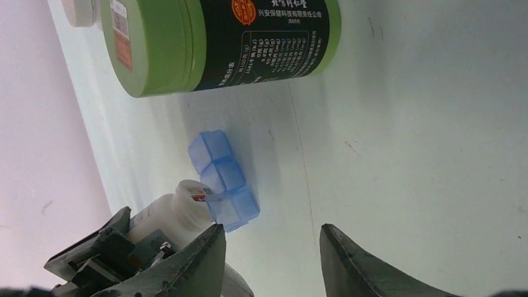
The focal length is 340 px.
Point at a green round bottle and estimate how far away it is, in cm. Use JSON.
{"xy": [186, 45], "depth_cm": 12.9}
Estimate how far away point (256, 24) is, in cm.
14.5
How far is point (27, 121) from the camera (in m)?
0.71
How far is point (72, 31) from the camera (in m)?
0.60
